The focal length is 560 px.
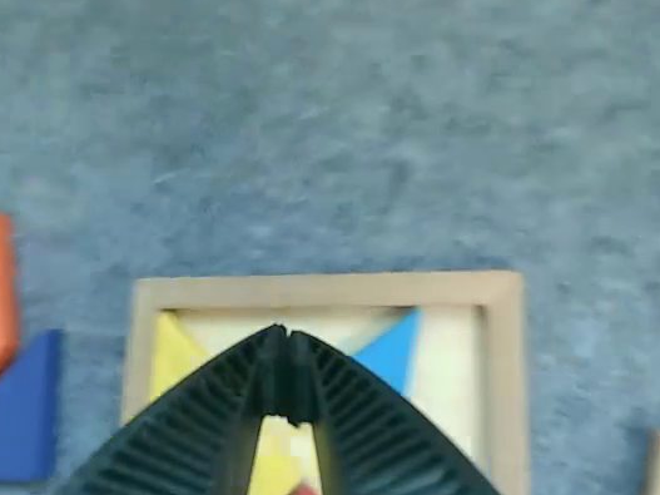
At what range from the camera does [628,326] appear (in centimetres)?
16.2

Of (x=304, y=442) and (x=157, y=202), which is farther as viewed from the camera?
(x=157, y=202)

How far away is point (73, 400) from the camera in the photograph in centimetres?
19.0

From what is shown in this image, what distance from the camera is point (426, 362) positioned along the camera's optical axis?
16.8 centimetres

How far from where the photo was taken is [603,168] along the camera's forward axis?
0.17 meters

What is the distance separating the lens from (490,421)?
0.520 feet

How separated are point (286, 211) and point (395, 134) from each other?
4.4 cm

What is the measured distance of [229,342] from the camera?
0.18m

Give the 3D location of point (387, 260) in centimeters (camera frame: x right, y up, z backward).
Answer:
(1.8, -0.4, -17.8)

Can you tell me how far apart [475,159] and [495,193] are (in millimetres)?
13

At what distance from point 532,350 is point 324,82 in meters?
0.11

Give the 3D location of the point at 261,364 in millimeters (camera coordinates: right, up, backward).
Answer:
(-14, -23, -112)

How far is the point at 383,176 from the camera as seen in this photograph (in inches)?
7.23

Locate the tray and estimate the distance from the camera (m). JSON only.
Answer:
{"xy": [323, 287], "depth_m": 0.173}

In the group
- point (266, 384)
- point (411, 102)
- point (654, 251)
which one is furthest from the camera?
point (411, 102)

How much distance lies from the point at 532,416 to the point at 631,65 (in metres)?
0.11

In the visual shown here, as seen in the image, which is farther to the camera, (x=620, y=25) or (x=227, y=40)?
(x=227, y=40)

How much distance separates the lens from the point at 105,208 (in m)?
0.20

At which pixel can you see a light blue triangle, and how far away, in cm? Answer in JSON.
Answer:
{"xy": [393, 350], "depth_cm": 16.8}
